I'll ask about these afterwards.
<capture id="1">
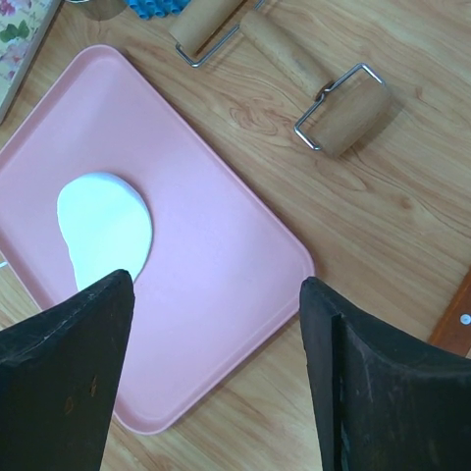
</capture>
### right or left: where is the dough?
left

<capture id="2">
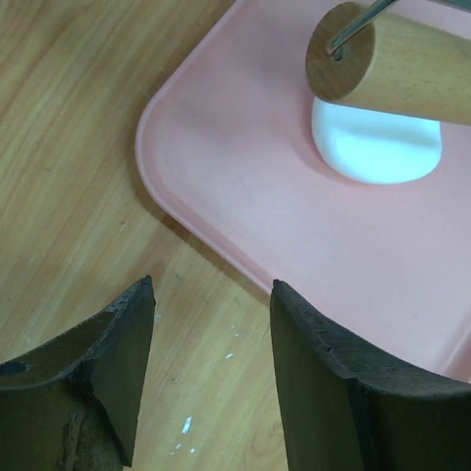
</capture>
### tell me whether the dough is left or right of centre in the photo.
right

